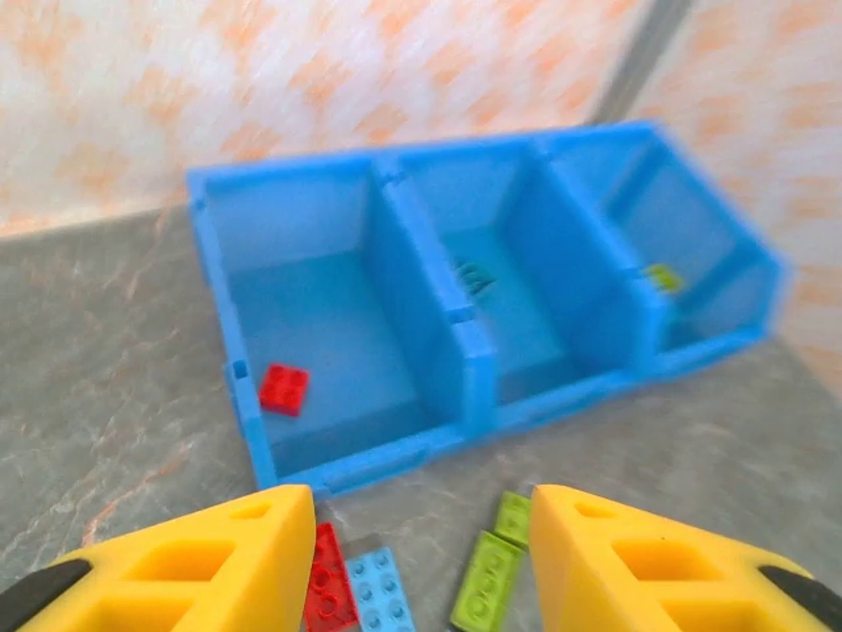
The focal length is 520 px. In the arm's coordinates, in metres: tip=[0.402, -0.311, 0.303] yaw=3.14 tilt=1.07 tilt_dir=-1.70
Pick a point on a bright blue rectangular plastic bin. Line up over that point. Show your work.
Bright blue rectangular plastic bin: at (334, 256)
Where the gripper would land: (326, 623)
Gap right in the image ≈ -0.021 m
Gap up in the image ≈ 0.305 m
Image right, in the arm's axes = (cos(yaw), sin(yaw)) = (cos(3.14), sin(3.14)) = (-1.000, 0.002)
Image up, in the arm's axes = (-sin(yaw), cos(yaw)) = (-0.002, -1.000)
Move = gap right × image right + gap up × image up = -0.021 × (-1.000, 0.002) + 0.305 × (-0.002, -1.000) = (0.020, -0.305) m
Goal = tip + move = (0.402, -0.311) + (0.020, -0.305) = (0.422, -0.616) m
Length of the move = √(0.020² + (-0.305)²) = 0.306 m
Already lined up (within 0.02 m)? 0.306 ≥ 0.02, so no
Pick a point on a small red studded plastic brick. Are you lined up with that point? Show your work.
Small red studded plastic brick: at (284, 382)
Where the gripper would land: (326, 623)
Gap right in the image ≈ -0.048 m
Gap up in the image ≈ 0.159 m
Image right, in the arm's axes = (cos(yaw), sin(yaw)) = (cos(3.14), sin(3.14)) = (-1.000, 0.002)
Image up, in the arm's axes = (-sin(yaw), cos(yaw)) = (-0.002, -1.000)
Move = gap right × image right + gap up × image up = -0.048 × (-1.000, 0.002) + 0.159 × (-0.002, -1.000) = (0.048, -0.159) m
Goal = tip + move = (0.402, -0.311) + (0.048, -0.159) = (0.450, -0.470) m
Length of the move = √(0.048² + (-0.159)²) = 0.166 m
Lined up (within 0.02 m)? 0.166 ≥ 0.02, so no
